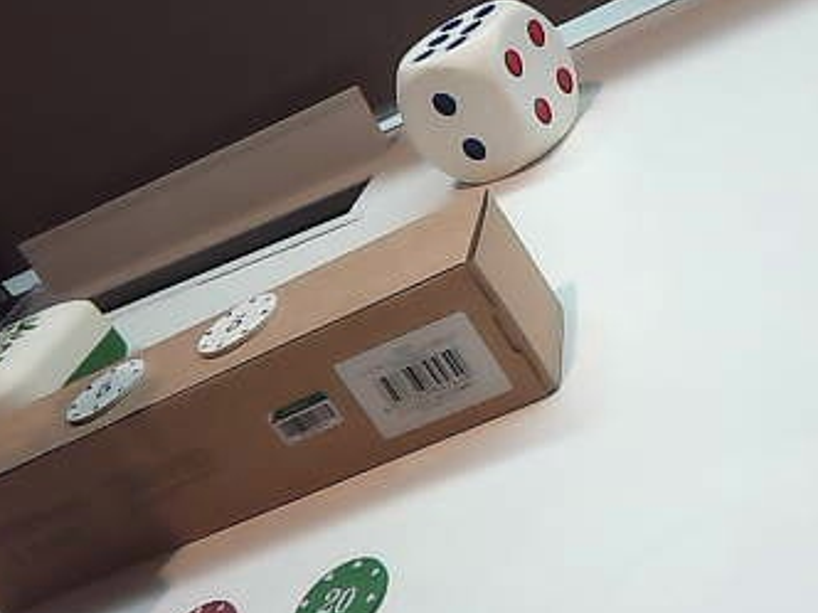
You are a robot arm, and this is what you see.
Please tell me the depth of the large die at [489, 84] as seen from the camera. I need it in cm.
It's roughly 63 centimeters from the lens.

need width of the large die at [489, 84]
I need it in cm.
Close to 11 centimeters.

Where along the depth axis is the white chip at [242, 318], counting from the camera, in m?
It's about 0.48 meters away.

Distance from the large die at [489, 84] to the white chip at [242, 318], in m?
It comes to 0.22 meters.

